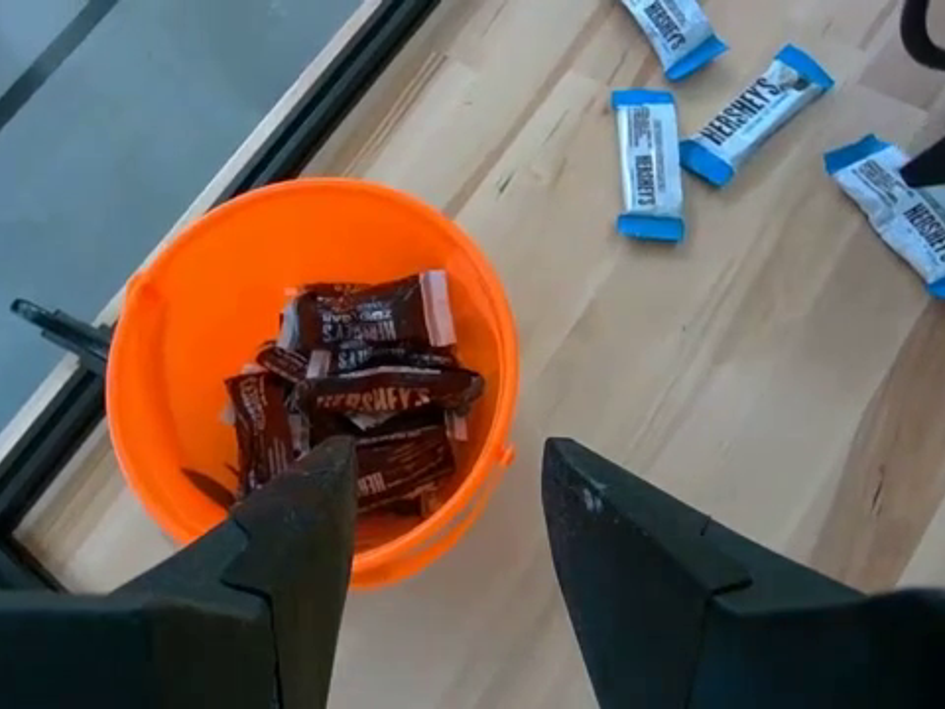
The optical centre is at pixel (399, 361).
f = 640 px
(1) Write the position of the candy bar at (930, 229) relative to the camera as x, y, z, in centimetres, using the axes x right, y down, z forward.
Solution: (25.9, -6.3, 30.7)
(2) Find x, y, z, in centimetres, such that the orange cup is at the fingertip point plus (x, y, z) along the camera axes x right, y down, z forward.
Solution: (-5.0, -7.1, 15.4)
